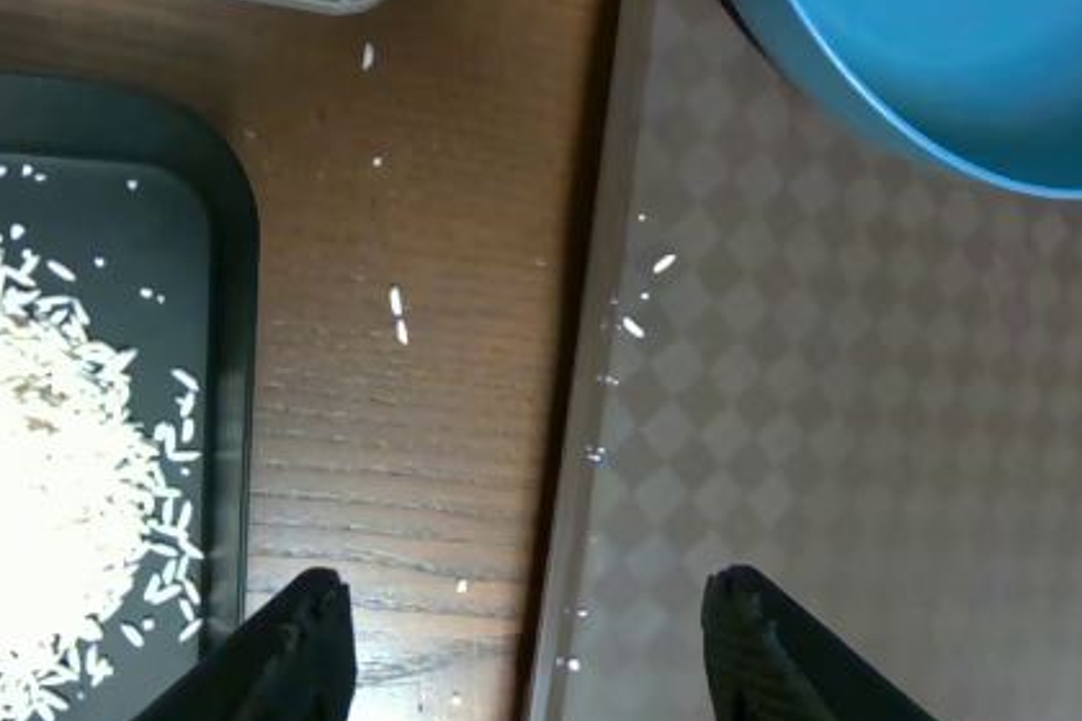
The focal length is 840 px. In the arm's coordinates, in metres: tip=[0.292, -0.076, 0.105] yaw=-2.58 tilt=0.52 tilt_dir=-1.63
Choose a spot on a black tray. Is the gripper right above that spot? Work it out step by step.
Black tray: at (106, 171)
Where the gripper would land: (363, 433)
Error right in the picture ≈ -0.057 m
Error up in the picture ≈ 0.061 m
Picture right, in the arm's axes = (cos(yaw), sin(yaw)) = (cos(-2.58), sin(-2.58)) = (-0.846, -0.533)
Picture up, in the arm's axes = (-sin(yaw), cos(yaw)) = (0.533, -0.846)
Move = error right × picture right + error up × picture up = -0.057 × (-0.846, -0.533) + 0.061 × (0.533, -0.846) = (0.081, -0.021) m
Goal = tip + move = (0.292, -0.076) + (0.081, -0.021) = (0.373, -0.097) m
Length of the move = √(0.081² + (-0.021)²) = 0.084 m
Lined up (within 0.02 m)? 0.084 ≥ 0.02, so no
